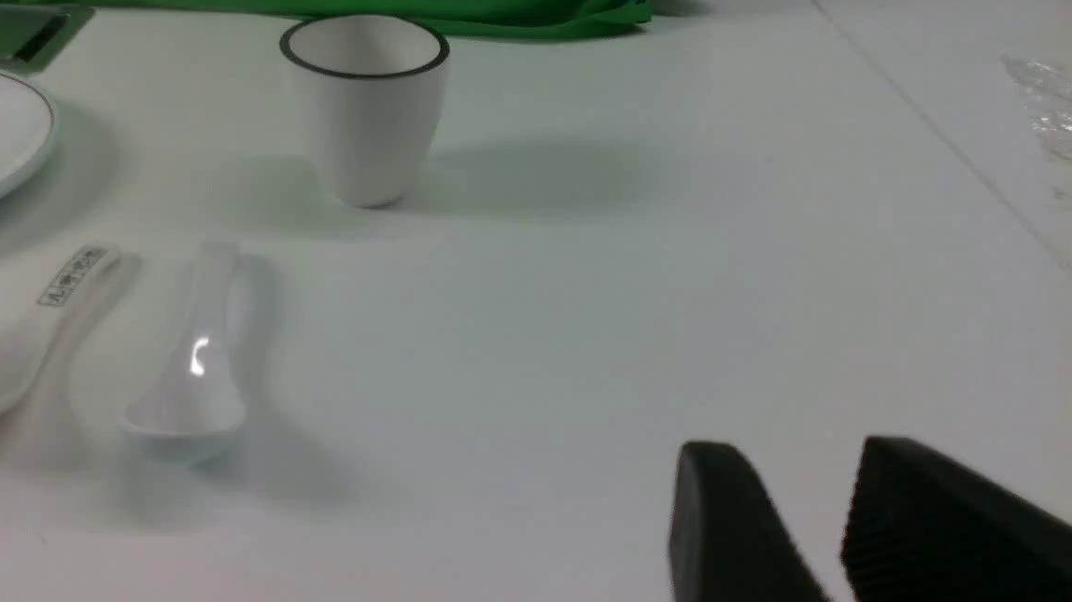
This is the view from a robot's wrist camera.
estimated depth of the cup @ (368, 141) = 15.3in
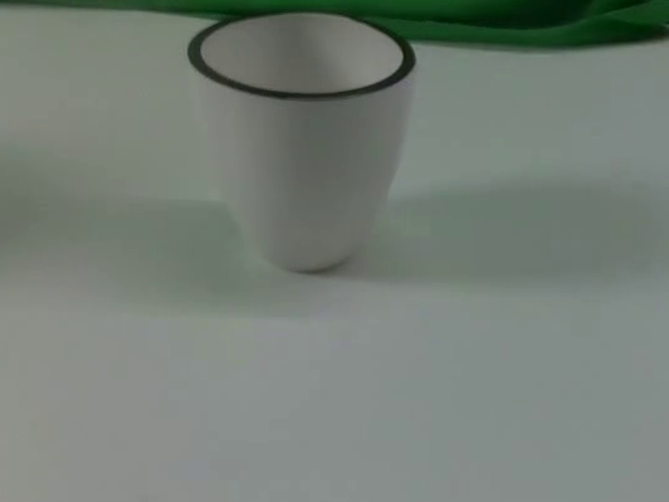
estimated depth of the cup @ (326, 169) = 15.2in
